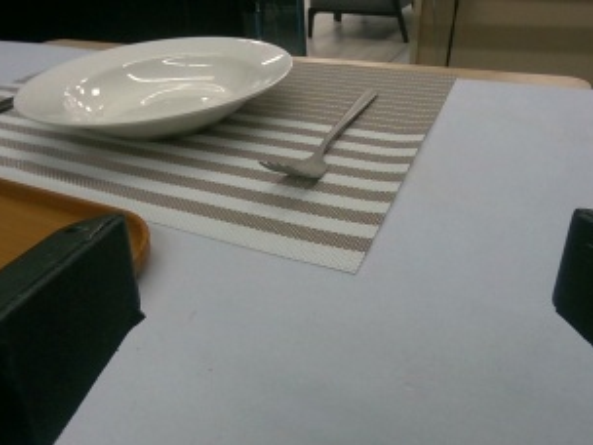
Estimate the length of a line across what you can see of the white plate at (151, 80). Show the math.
True span: about 19.5 cm
Edges: (16, 109), (288, 70)
Apparent span = sqrt((288 - 16)^2 + (109 - 70)^2) = 275 px
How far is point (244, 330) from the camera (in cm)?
17.3
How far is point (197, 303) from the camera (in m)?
0.187
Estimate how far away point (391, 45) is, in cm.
311.2
